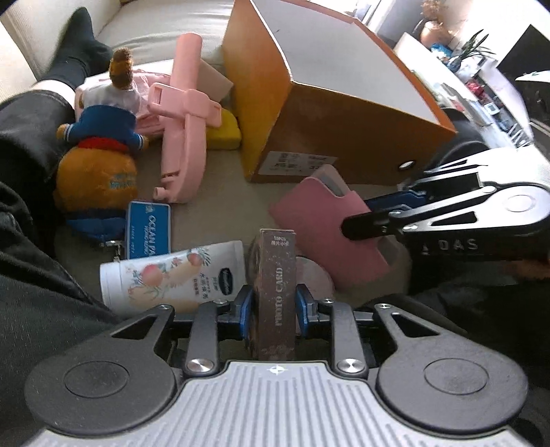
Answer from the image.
**Roughly how far is the yellow block at 225,132 from the spot at 261,51 in the actual scene? (in centimeters) Answer in JSON.**
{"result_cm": 8.5}

**I'd like to know which is nearer the camera: the white peach-print tube at 172,275 or the yellow block at 225,132. Answer in JSON.**
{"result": "white peach-print tube"}

**What's the length of the vector from the brown photo card box at 277,275 to the blue jacket at 106,123? (in centimeters) Answer in JSON.**
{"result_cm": 15.6}

